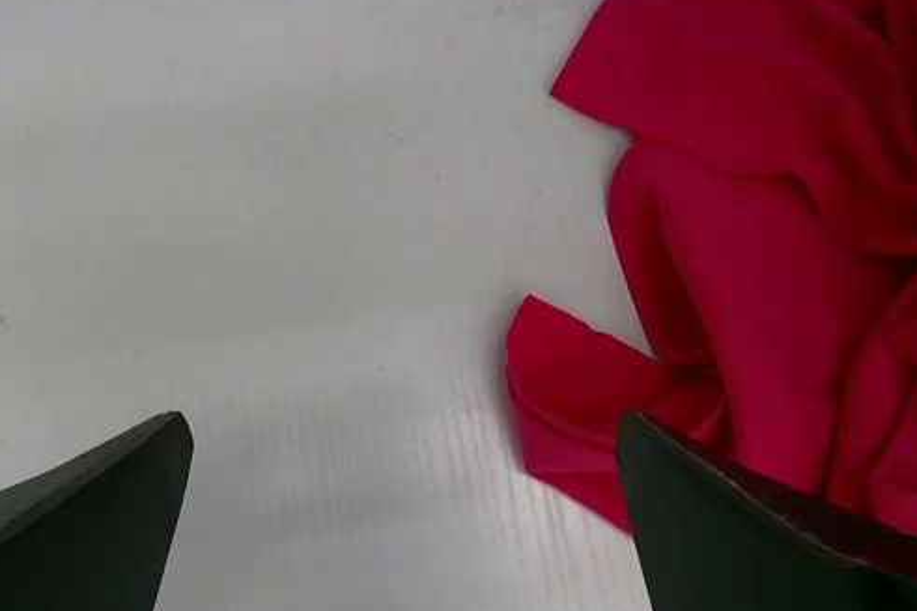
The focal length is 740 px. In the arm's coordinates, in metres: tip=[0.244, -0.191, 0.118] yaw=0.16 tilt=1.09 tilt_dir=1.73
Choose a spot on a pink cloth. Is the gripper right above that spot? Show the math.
Pink cloth: at (796, 55)
Spot straight below the gripper: (404, 457)
Error right in the image ≈ 0.149 m
Error up in the image ≈ 0.149 m
Image right, in the arm's axes = (cos(yaw), sin(yaw)) = (cos(0.16), sin(0.16)) = (0.987, 0.159)
Image up, in the arm's axes = (-sin(yaw), cos(yaw)) = (-0.159, 0.987)
Move = error right × image right + error up × image up = 0.149 × (0.987, 0.159) + 0.149 × (-0.159, 0.987) = (0.123, 0.171) m
Target = tip + move = (0.244, -0.191) + (0.123, 0.171) = (0.367, -0.020) m
Distance to move = √(0.123² + 0.171²) = 0.211 m
Lined up (within 0.02 m)? 0.211 ≥ 0.02, so no
